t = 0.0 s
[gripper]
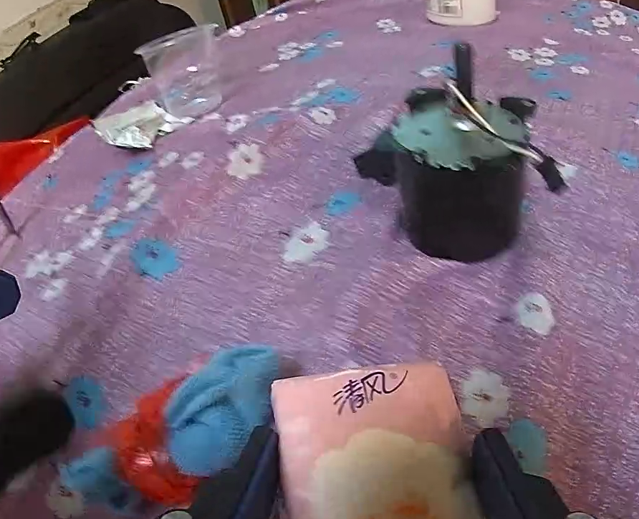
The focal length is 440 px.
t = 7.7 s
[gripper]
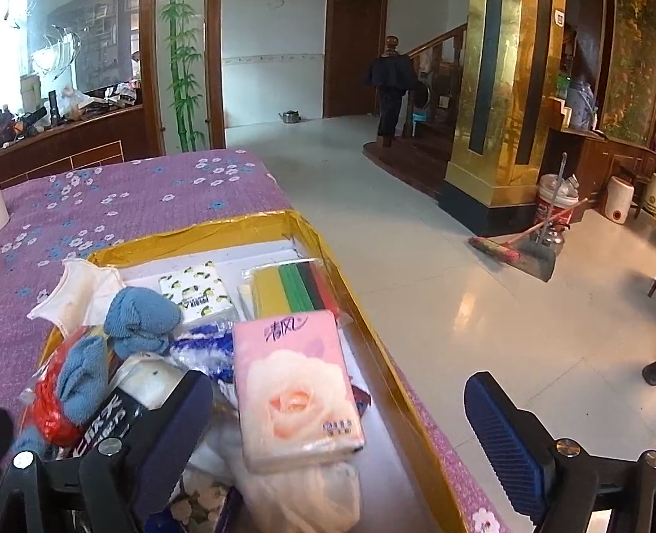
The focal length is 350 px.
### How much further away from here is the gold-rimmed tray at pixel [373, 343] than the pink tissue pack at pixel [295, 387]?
46 mm.

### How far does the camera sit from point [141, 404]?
135 mm.

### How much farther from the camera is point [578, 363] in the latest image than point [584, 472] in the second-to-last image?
1046 mm.

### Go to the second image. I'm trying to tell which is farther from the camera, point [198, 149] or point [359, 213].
Point [359, 213].

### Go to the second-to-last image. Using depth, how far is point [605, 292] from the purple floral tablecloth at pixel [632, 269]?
23 mm.

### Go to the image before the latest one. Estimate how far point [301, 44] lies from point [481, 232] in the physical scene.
411 mm.

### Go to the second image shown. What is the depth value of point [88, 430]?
132 mm.

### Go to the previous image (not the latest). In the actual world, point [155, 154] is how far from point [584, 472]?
364 mm.

